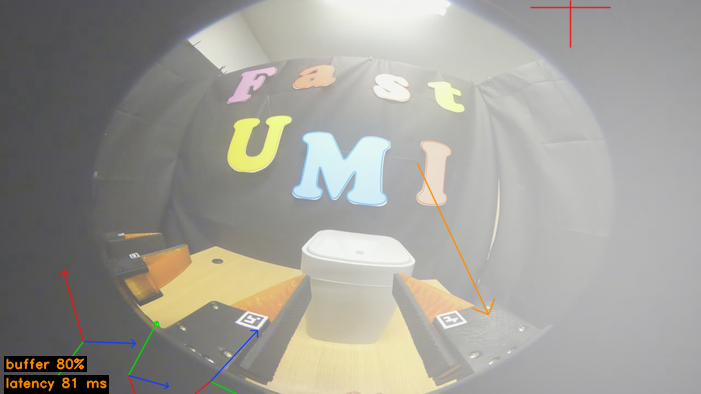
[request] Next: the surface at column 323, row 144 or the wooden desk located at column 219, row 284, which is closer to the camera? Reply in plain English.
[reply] That's the wooden desk located at column 219, row 284.
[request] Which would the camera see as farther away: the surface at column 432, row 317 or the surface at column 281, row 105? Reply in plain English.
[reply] That's the surface at column 281, row 105.
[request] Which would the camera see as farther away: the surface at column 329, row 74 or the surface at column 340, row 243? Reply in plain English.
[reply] It's the surface at column 329, row 74.
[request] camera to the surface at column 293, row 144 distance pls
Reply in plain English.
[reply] Estimated at 62.0 cm.
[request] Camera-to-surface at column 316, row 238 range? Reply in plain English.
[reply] Close to 33.3 cm.
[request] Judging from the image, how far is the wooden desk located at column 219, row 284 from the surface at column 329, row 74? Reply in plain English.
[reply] 110.0 cm
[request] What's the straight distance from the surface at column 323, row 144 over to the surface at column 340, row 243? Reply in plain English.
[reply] Estimated: 44.7 cm.
